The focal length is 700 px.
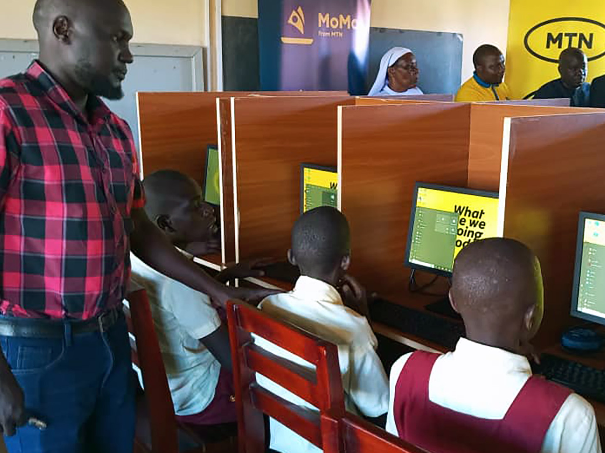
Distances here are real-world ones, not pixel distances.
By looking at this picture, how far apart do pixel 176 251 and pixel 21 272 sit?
51cm

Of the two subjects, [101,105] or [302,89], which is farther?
[302,89]

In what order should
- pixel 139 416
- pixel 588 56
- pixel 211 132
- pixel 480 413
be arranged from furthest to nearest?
pixel 588 56, pixel 211 132, pixel 139 416, pixel 480 413

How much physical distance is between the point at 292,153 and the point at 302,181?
0.37 ft

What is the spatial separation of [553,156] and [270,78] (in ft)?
8.45

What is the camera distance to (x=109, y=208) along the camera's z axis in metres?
1.56

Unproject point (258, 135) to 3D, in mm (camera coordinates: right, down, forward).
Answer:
(-154, -326, 2517)

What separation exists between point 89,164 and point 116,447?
0.68 meters

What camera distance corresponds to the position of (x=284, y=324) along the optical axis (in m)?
1.37

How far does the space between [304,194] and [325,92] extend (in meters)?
0.77

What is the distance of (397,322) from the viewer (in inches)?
77.8

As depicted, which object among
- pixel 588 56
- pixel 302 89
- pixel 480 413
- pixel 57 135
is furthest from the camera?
pixel 588 56

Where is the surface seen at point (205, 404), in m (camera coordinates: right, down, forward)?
(-0.27, 0.50, 2.00)

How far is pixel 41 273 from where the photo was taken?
1.47m

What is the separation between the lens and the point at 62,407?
152 cm

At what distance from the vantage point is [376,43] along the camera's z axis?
14.9 ft

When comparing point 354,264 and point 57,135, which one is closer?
point 57,135

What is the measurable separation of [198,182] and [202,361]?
1.24 m

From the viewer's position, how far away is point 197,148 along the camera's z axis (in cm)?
313

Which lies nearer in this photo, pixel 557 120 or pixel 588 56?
pixel 557 120

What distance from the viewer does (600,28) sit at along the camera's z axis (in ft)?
16.2

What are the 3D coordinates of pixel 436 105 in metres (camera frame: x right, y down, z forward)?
(0.44, -0.40, 2.26)

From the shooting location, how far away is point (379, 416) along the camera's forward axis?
1.73 meters
